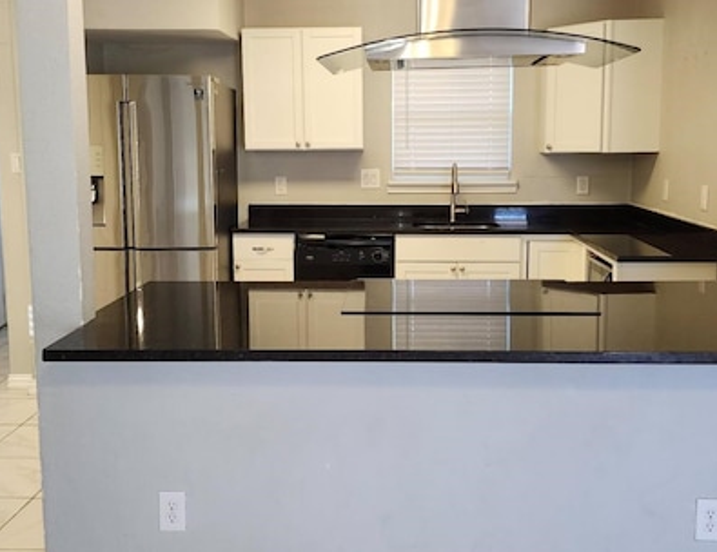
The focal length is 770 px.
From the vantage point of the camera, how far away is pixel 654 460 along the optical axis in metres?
2.09

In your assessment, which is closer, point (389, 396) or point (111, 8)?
point (389, 396)

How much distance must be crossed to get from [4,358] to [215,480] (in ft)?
11.9

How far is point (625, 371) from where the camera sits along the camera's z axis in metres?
2.04

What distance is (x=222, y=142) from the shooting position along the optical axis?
4.50 metres

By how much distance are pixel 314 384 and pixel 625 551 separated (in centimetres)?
96

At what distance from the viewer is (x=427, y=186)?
507cm

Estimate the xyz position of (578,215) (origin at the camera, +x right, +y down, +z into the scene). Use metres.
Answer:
(1.43, -0.40, 5.02)

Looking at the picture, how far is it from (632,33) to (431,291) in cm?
241

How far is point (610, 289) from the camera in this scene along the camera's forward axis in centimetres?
271

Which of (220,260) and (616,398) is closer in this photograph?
(616,398)

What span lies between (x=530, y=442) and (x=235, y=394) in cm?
81

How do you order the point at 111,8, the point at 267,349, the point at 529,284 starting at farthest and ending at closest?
the point at 111,8
the point at 529,284
the point at 267,349

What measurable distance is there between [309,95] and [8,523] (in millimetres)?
2858

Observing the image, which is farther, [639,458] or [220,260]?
[220,260]

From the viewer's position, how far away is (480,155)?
16.6 ft

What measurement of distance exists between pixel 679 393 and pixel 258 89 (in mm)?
3300

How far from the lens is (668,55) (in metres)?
4.13

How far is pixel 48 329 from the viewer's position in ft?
7.00

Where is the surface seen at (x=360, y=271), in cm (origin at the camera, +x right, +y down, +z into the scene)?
(1, -3, 453)

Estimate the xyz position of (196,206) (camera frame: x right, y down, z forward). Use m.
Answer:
(-0.89, -0.39, 4.21)

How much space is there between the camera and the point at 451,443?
210 cm

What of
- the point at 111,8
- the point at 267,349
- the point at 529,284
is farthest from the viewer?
the point at 111,8
